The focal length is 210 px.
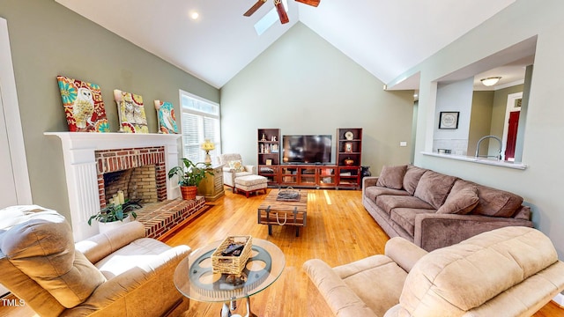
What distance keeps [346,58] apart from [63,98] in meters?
5.47

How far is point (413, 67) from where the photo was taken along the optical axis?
399 cm

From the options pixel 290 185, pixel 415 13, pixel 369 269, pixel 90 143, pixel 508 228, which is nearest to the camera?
pixel 508 228

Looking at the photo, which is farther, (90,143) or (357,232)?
(357,232)

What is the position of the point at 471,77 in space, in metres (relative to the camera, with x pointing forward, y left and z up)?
(3.56, -3.26, 1.40)

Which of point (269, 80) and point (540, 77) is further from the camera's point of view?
point (269, 80)

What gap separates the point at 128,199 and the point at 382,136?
5786mm

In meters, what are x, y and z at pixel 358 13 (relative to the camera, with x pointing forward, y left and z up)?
(3.49, -1.28, 2.44)

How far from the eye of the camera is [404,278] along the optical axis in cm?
139

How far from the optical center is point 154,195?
359 cm

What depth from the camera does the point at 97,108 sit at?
2.48m

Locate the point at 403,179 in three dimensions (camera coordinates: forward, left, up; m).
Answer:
(3.57, -2.09, -0.36)

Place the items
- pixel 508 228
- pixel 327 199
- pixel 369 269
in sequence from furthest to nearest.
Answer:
pixel 327 199 > pixel 369 269 > pixel 508 228

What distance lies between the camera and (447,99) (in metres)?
3.79

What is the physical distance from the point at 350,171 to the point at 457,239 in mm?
3342

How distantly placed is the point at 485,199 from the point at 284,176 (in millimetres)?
3917

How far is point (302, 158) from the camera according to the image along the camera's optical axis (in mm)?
5391

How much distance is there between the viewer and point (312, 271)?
126 cm

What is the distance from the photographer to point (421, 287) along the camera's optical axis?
708mm

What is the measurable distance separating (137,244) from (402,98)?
20.2 feet

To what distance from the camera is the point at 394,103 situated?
17.9ft

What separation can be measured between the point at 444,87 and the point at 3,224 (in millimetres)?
5389

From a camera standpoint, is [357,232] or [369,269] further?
[357,232]
